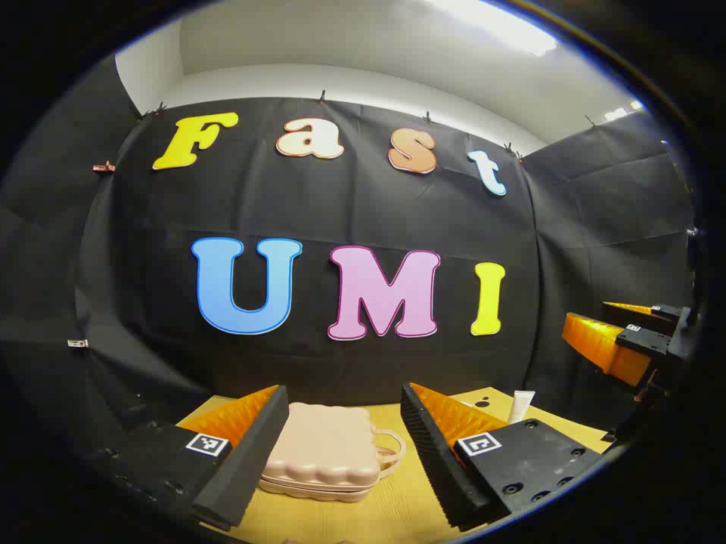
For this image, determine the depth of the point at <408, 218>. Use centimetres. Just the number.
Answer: 85.0
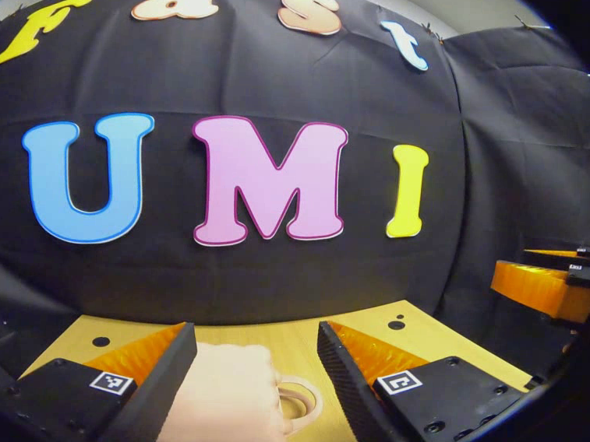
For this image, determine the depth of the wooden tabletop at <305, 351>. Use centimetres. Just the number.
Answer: 55.1
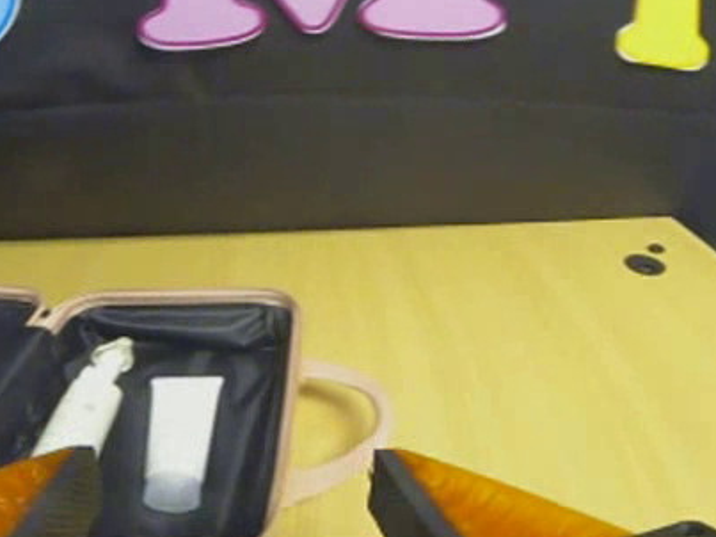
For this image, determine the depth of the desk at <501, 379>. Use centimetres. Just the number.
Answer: 46.5
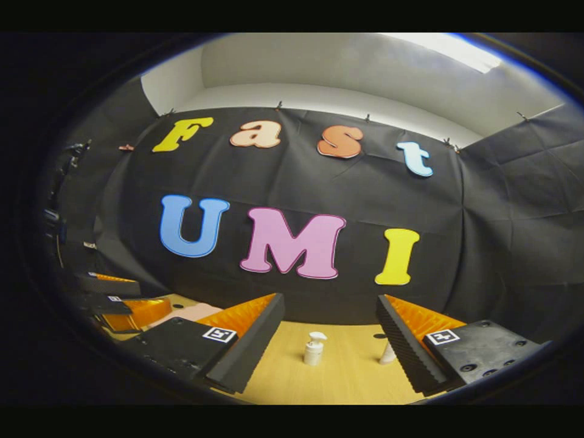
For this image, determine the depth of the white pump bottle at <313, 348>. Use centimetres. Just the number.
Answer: 35.1
